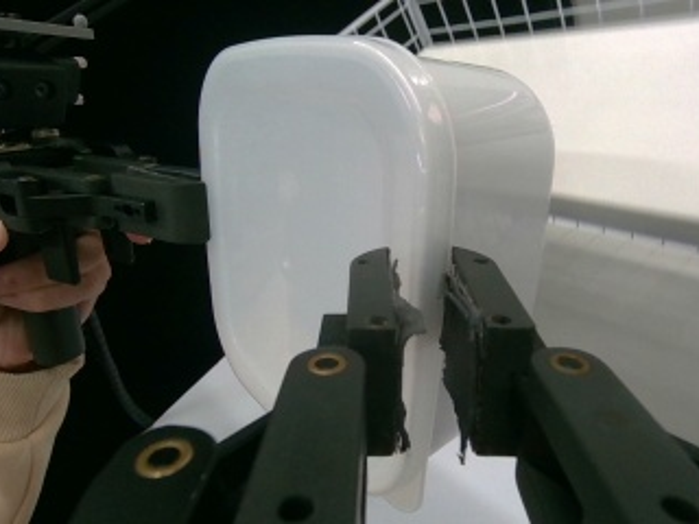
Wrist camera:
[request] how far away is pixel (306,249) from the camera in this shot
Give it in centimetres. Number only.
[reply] 17.6
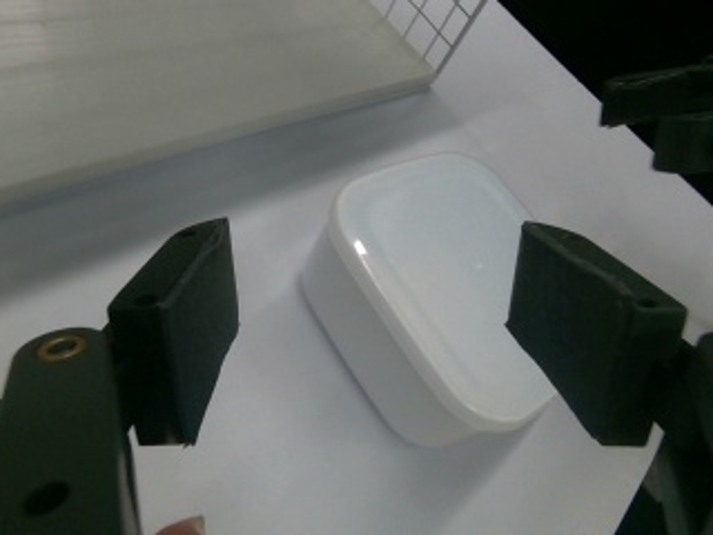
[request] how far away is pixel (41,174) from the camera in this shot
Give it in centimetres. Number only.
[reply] 21.0
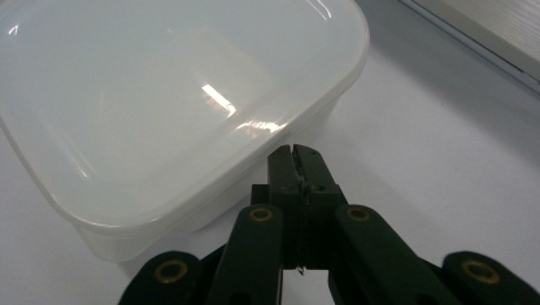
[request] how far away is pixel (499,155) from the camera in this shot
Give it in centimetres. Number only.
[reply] 15.5
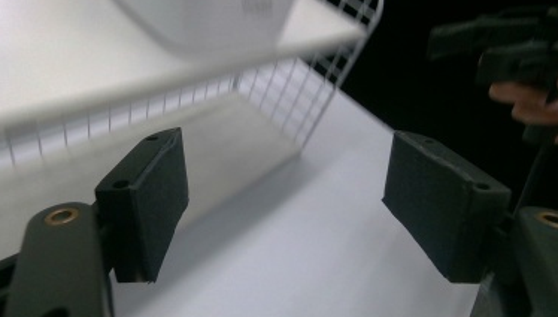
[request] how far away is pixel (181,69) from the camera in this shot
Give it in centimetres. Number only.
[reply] 20.3
